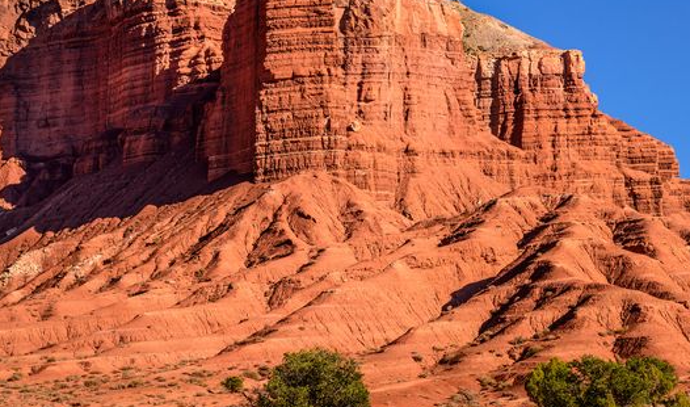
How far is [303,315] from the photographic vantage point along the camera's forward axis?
79.8 meters

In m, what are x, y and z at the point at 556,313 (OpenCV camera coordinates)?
(14.32, 7.43, 79.09)

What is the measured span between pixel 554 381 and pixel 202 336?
102ft

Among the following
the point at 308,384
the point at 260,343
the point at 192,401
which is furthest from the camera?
the point at 260,343

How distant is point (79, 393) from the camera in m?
66.8

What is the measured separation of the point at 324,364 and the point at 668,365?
21345 millimetres

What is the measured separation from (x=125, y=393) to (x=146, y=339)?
11.9 metres

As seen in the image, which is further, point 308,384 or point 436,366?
point 436,366

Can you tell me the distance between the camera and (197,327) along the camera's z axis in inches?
3158

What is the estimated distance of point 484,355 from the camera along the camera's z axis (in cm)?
7407

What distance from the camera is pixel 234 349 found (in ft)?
249

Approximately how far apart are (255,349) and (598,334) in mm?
21836

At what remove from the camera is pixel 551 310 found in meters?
79.4

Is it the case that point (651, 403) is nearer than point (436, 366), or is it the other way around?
point (651, 403)

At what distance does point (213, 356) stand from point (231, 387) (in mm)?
10621

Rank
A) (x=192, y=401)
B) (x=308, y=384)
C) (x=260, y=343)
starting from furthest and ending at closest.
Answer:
(x=260, y=343) > (x=192, y=401) > (x=308, y=384)

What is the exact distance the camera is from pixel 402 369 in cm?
7241

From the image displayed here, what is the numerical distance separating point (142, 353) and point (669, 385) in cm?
3305

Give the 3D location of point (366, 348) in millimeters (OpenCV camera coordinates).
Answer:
(1474, 9580, 78524)

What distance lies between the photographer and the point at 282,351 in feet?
246

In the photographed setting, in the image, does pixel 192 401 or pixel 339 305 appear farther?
pixel 339 305

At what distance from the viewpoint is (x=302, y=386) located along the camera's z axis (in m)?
51.4

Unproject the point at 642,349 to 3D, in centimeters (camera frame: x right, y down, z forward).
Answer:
(1853, 916, 7267)
